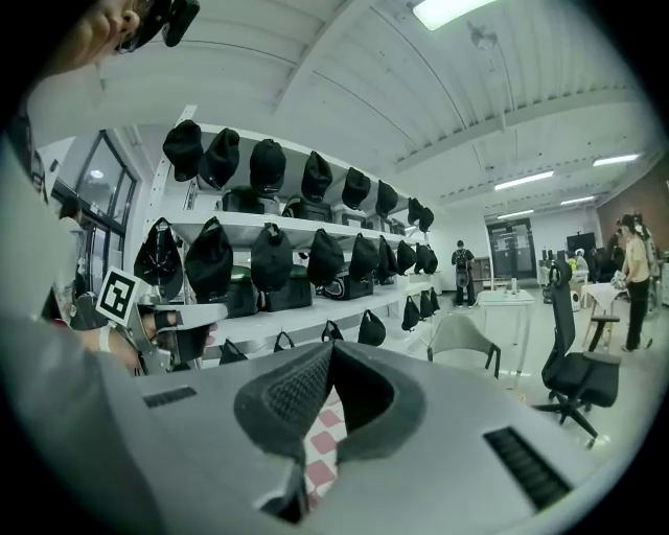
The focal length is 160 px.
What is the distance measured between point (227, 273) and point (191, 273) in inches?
4.30

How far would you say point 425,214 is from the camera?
1317 mm

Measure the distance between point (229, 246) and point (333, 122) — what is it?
6.168 ft

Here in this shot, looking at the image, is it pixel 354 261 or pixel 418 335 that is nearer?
pixel 354 261

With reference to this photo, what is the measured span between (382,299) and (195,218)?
98.5 cm

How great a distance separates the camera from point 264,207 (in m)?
0.725

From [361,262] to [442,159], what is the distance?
2.584 metres

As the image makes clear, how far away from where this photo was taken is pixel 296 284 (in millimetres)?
827

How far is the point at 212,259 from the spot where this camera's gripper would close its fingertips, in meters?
0.494

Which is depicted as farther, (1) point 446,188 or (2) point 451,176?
(1) point 446,188

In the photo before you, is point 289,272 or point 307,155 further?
point 307,155

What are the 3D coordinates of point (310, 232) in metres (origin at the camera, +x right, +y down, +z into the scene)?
(-0.111, -0.149, 0.710)

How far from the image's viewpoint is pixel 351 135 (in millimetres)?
1646

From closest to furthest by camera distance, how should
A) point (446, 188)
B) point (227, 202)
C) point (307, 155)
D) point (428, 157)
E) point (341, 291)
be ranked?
point (227, 202) → point (307, 155) → point (341, 291) → point (428, 157) → point (446, 188)

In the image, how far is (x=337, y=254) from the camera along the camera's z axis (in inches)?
24.77

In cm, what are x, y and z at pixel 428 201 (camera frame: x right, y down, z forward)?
(225.9, -155.2, 335.6)

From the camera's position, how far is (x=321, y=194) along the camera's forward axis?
711 mm

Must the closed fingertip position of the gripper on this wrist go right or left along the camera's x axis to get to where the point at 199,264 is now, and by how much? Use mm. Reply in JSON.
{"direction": "left", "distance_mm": 401}

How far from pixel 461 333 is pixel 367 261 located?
985mm

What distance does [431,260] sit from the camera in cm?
129.8

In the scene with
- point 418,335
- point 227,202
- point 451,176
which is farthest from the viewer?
point 451,176

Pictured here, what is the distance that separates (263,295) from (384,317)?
1.581 m

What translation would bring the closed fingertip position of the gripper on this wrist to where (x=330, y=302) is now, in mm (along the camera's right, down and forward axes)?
(-19, 175, 831)

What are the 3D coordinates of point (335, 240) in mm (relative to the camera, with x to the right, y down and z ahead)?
(0, -100, 649)

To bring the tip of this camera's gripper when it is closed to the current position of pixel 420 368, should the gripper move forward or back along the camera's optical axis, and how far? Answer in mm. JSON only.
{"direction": "back", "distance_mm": 42}

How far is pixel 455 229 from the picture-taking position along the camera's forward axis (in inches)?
151.24

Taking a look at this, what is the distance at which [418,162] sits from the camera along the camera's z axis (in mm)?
1937
